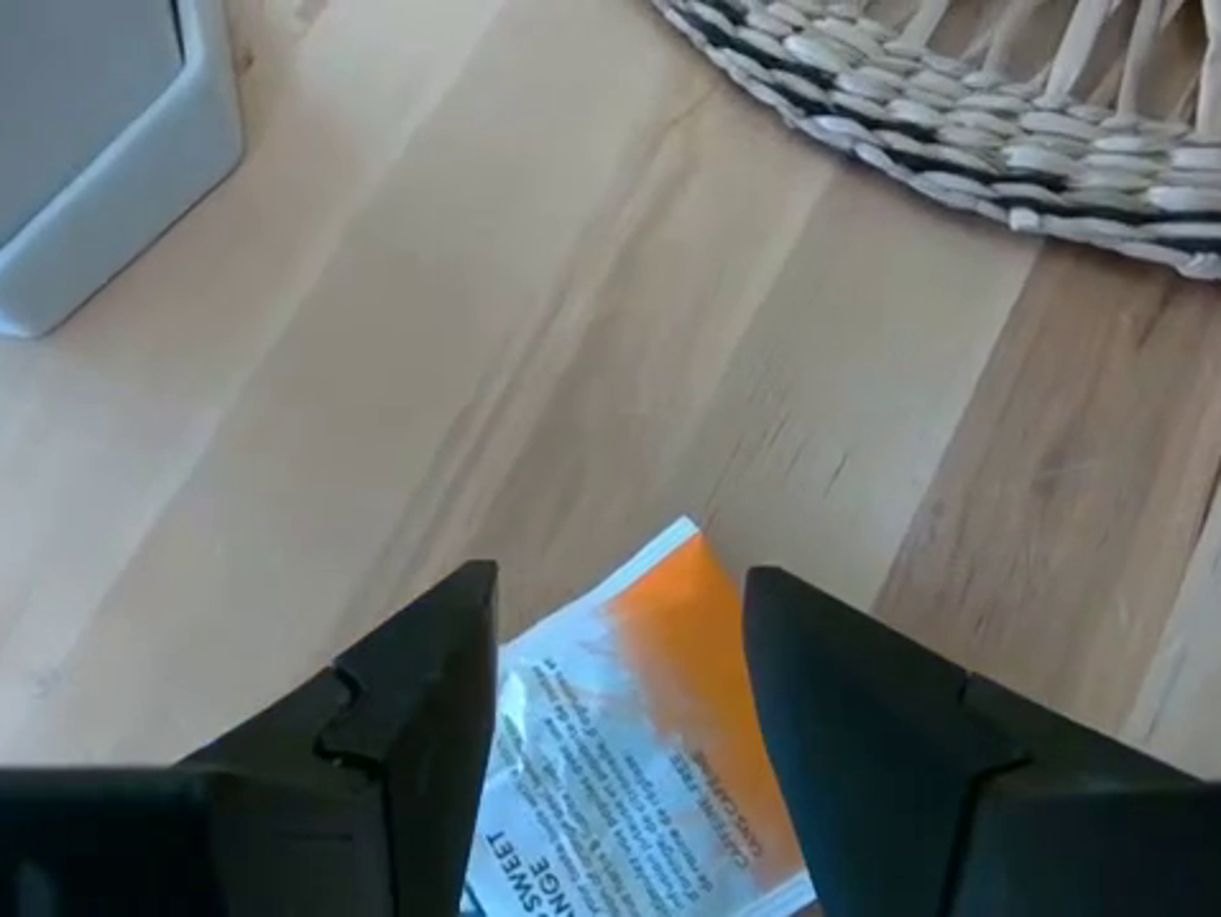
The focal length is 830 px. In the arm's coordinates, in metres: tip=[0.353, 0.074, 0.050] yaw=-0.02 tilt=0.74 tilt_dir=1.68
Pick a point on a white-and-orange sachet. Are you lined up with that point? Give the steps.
White-and-orange sachet: pixel (637, 739)
Where the gripper would land if lowered straight down: (649, 658)
Offset right in the picture ≈ -0.003 m
Offset up in the picture ≈ -0.014 m
Picture right, in the arm's axes = (cos(yaw), sin(yaw)) = (cos(-0.02), sin(-0.02)) = (1.000, -0.020)
Picture up, in the arm's axes = (-sin(yaw), cos(yaw)) = (0.020, 1.000)
Move = offset right × picture right + offset up × picture up = -0.003 × (1.000, -0.020) + (-0.014) × (0.020, 1.000) = (-0.003, -0.014) m
Target = tip + move = (0.353, 0.074) + (-0.003, -0.014) = (0.350, 0.060) m
Distance to move = √((-0.003)² + (-0.014)²) = 0.014 m
Lined up (within 0.02 m)? 0.014 < 0.02, so yes
